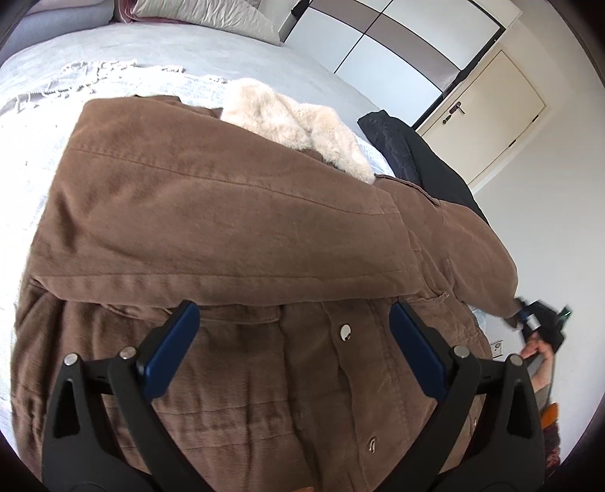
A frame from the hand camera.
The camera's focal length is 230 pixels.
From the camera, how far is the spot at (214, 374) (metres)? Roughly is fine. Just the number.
0.12
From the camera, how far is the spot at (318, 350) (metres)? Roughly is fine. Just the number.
0.16
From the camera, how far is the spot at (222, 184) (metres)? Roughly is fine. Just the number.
0.18
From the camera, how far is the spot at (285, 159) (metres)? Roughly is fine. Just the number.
0.23
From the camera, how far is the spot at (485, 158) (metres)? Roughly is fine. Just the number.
1.76
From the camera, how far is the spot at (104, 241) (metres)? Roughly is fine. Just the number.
0.11
